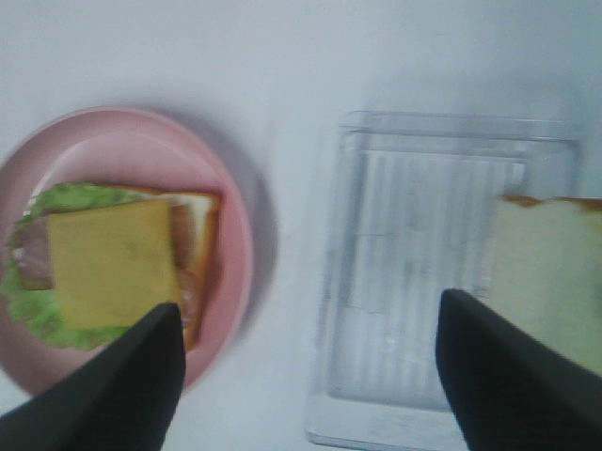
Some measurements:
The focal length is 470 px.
What's the sideways correction so the jaws line up with the bread slice seen at (546,282)?
1) right: 4.8 inches
2) left: 4.8 inches
1

Right or left: which way to slide the gripper toward the sandwich seen at (99,254)?
1) right
2) left
2

What's the approach-axis offset to the cheese seen at (114,270) from the fingertips?
1) 12.9 inches
2) 7.1 inches
2

Could you work out how far sideways the hand has to go to line up with the plate seen at (103,145)?
1) left: 5.4 inches
2) right: 5.4 inches
1

Are the gripper fingertips closer than 5 inches to the lettuce seen at (34,307)?
1) No
2) Yes
1

